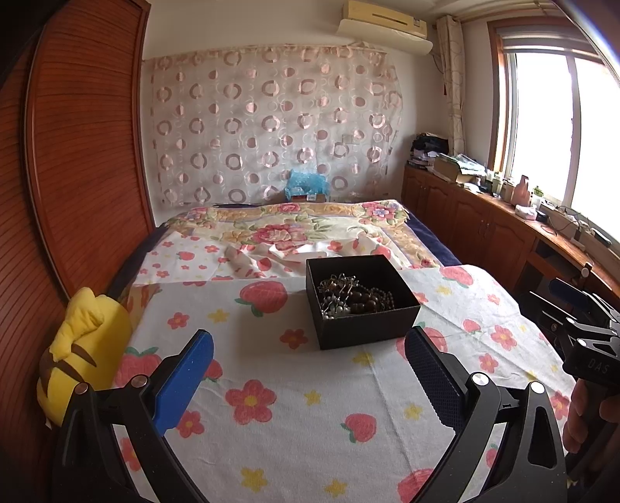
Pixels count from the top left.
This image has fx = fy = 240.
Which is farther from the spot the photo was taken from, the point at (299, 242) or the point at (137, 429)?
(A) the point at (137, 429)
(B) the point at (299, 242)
B
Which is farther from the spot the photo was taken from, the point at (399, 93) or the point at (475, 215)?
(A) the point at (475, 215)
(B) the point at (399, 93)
B
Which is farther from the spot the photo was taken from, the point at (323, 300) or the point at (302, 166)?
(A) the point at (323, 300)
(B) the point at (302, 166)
B
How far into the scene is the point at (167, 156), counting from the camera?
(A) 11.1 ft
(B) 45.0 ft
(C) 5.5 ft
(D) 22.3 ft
C
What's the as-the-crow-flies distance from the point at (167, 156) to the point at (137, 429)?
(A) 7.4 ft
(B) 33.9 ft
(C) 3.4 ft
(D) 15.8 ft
A
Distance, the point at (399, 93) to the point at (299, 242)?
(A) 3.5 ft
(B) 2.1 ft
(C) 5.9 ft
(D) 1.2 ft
C
